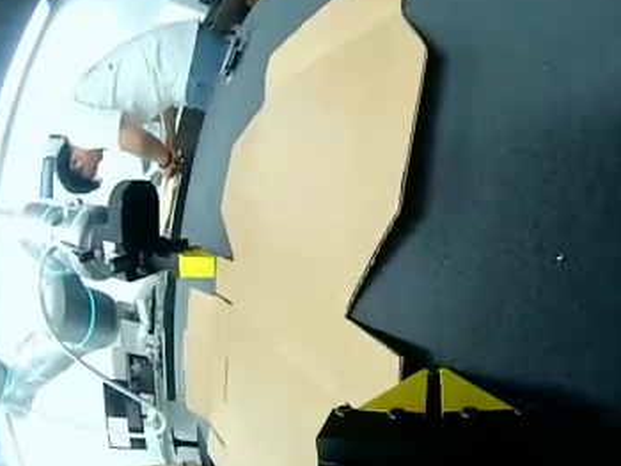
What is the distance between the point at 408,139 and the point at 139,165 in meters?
3.166

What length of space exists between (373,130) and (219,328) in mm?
258

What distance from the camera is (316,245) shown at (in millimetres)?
174

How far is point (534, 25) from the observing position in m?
0.084

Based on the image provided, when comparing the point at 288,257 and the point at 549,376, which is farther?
the point at 288,257

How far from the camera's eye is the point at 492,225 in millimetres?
92

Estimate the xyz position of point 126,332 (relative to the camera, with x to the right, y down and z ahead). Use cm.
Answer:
(-164.3, 81.2, 287.7)

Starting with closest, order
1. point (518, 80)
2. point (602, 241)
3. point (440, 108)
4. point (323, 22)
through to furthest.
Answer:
point (602, 241) → point (518, 80) → point (440, 108) → point (323, 22)

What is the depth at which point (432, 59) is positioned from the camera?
0.126 metres

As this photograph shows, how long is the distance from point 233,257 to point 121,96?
1079 millimetres

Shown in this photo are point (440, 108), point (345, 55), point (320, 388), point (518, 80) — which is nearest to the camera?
point (518, 80)

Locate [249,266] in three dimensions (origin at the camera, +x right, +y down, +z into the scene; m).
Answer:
(-0.046, 0.024, 0.273)

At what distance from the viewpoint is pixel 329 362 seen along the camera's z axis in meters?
0.144

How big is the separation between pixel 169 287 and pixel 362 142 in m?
1.394

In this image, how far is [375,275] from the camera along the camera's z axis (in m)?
0.135

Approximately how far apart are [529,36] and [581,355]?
0.301 feet

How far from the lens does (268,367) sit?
0.658 feet

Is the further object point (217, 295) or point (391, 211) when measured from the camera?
point (217, 295)

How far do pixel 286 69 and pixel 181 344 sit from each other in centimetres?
55.1

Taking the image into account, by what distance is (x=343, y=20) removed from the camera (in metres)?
0.203

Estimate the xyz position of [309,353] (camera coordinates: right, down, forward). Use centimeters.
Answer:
(-0.2, 5.2, 15.9)

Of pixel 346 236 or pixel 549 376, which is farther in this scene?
pixel 346 236

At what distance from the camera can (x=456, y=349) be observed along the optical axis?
0.317ft
